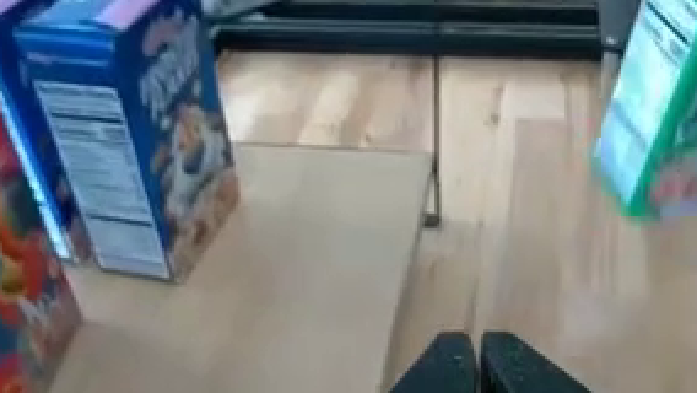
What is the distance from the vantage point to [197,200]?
374mm

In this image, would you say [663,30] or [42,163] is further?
[42,163]

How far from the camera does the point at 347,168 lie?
1.421ft

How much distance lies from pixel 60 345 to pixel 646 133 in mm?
255

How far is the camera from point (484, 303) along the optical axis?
40.5 centimetres

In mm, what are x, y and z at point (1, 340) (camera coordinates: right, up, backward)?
(-122, -51, -287)

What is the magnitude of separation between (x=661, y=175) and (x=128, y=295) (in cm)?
24.0

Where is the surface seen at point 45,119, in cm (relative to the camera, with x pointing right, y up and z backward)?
(-12.7, 3.2, -34.7)

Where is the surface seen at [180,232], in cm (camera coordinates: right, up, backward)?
(-7.4, -1.6, -36.3)

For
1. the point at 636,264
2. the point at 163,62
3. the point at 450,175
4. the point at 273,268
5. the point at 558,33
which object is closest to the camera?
the point at 163,62

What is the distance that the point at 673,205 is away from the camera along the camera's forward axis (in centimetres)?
34.4

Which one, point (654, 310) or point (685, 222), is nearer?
point (654, 310)

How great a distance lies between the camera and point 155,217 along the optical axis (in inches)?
13.56

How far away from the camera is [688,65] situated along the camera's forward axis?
28.8 centimetres

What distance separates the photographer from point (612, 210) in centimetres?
45.8

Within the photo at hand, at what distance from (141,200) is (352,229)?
0.103 metres

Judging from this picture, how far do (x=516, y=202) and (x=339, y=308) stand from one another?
16.9 cm

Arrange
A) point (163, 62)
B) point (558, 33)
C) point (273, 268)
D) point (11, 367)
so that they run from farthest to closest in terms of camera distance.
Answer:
1. point (558, 33)
2. point (273, 268)
3. point (163, 62)
4. point (11, 367)

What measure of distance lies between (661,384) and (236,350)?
0.192 metres

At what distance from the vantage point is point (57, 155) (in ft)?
1.170

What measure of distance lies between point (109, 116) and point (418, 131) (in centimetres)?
27.1

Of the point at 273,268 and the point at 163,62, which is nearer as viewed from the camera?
the point at 163,62

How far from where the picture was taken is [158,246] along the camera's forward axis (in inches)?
13.93
